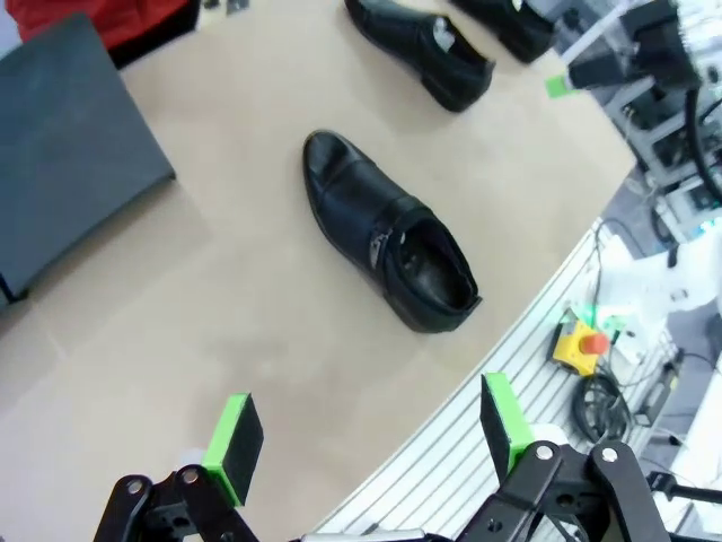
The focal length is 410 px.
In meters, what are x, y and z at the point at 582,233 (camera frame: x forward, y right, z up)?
(0.590, 0.350, 0.071)

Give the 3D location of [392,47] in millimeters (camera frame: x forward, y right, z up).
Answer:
(527, 40, 331)

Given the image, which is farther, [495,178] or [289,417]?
[495,178]

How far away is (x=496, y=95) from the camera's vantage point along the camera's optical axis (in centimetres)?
59.7

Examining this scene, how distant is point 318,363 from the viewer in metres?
0.437

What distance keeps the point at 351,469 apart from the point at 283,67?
511 millimetres

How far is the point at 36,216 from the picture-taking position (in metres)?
0.307

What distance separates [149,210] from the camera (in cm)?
41.4

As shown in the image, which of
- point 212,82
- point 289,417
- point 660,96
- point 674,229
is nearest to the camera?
point 289,417

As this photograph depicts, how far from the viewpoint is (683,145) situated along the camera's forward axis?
5.750 feet

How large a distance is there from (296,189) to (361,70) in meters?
0.213

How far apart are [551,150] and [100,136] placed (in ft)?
2.092

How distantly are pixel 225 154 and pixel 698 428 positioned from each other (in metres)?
1.061

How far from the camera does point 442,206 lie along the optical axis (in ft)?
1.712

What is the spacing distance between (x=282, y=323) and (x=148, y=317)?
0.147 meters

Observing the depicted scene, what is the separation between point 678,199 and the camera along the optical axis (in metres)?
2.014

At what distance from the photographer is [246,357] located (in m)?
0.416

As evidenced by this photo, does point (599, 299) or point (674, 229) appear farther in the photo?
point (674, 229)

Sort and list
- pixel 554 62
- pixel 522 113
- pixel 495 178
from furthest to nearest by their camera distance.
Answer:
1. pixel 554 62
2. pixel 522 113
3. pixel 495 178

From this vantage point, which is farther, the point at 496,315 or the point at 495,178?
the point at 495,178

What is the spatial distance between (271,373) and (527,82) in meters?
0.625

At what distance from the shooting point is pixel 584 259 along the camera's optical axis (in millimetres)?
751

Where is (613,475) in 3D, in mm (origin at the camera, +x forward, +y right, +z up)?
(77, 59, -47)
